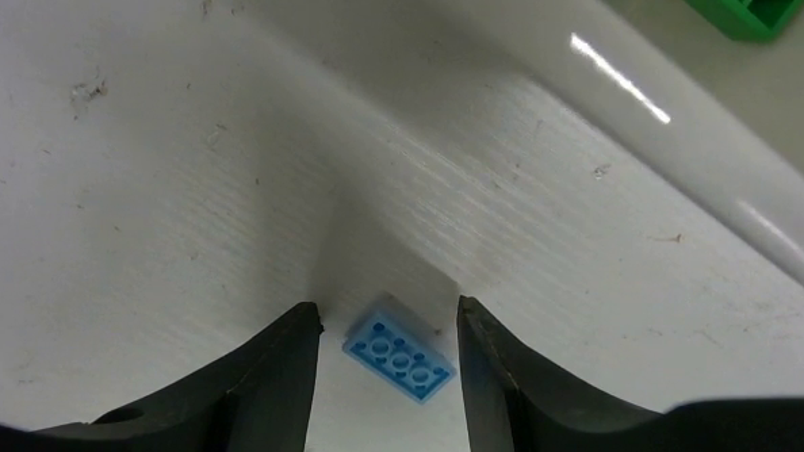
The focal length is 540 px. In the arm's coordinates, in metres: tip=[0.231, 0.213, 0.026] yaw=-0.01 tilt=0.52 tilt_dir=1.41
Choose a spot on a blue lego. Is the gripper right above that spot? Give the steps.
Blue lego: at (381, 343)
Going straight down, the gripper lands at: (386, 304)
Offset right in the image ≈ -0.002 m
Offset up in the image ≈ -0.011 m
Image right, in the arm's axes = (cos(yaw), sin(yaw)) = (cos(-0.01), sin(-0.01)) = (1.000, -0.010)
Image up, in the arm's axes = (-sin(yaw), cos(yaw)) = (0.010, 1.000)
Move = offset right × image right + offset up × image up = -0.002 × (1.000, -0.010) + (-0.011) × (0.010, 1.000) = (-0.002, -0.011) m
Target = tip + move = (0.231, 0.213) + (-0.002, -0.011) = (0.229, 0.202) m
Length of the move = √((-0.002)² + (-0.011)²) = 0.011 m
Lined up (within 0.02 m)? 0.011 < 0.02, so yes
